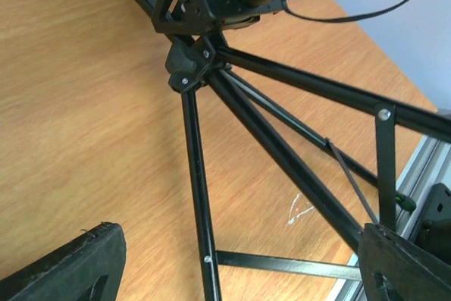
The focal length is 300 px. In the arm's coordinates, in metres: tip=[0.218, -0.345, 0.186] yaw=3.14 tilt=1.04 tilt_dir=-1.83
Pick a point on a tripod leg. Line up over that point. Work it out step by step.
Tripod leg: pixel (326, 202)
Going straight down, the gripper lands at: (153, 280)
Gap right in the image ≈ 0.101 m
Gap up in the image ≈ 0.049 m
Image right, in the arm's axes = (cos(yaw), sin(yaw)) = (cos(3.14), sin(3.14)) = (-1.000, 0.002)
Image up, in the arm's axes = (-sin(yaw), cos(yaw)) = (-0.002, -1.000)
Move = gap right * image right + gap up * image up = 0.101 * (-1.000, 0.002) + 0.049 * (-0.002, -1.000) = (-0.101, -0.049) m
New position = tip + move = (0.218, -0.345) + (-0.101, -0.049) = (0.117, -0.394) m
Distance to move = sqrt((-0.101)^2 + (-0.049)^2) = 0.112 m
Lined up before moving (within 0.02 m)? 0.112 >= 0.02, so no
